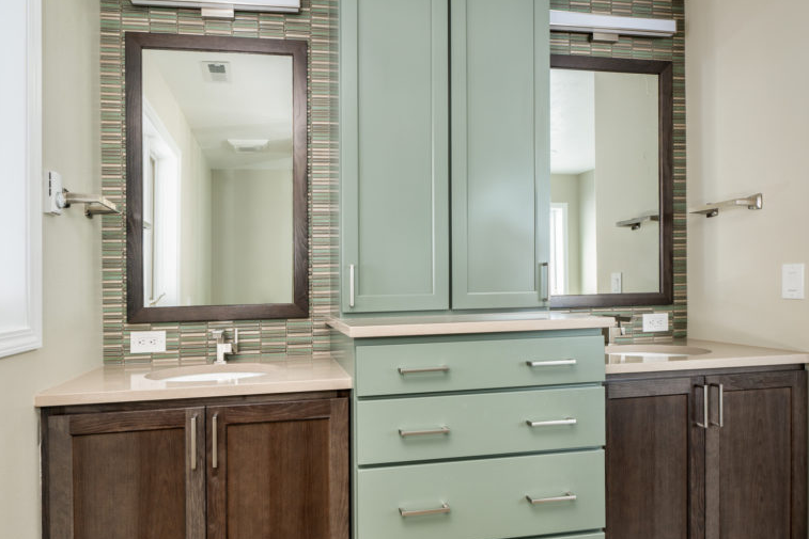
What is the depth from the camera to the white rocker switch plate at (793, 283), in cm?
210.9
